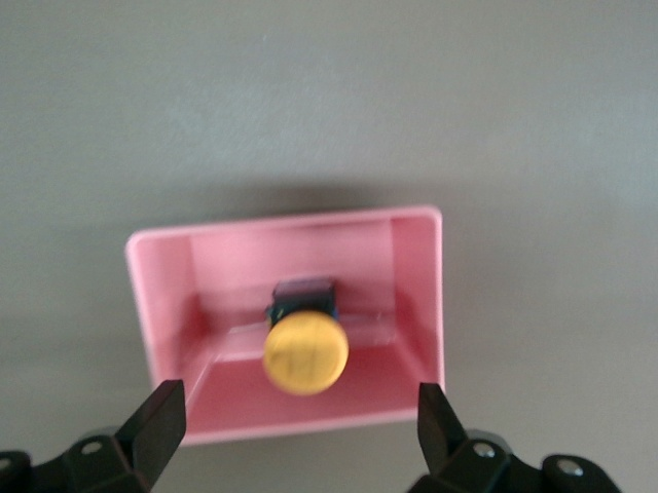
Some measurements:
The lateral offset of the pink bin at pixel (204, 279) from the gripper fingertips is 7 cm to the left.
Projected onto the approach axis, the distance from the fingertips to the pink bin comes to 9 cm.
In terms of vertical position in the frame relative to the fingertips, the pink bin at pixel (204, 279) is further up.
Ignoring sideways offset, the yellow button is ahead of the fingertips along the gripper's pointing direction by 2 cm.
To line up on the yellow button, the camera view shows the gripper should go up.
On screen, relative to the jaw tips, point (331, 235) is higher.
